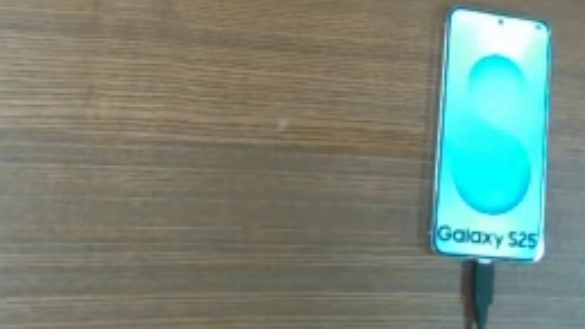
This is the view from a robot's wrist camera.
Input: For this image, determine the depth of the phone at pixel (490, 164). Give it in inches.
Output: 17.1
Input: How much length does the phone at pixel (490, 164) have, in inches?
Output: 5.7
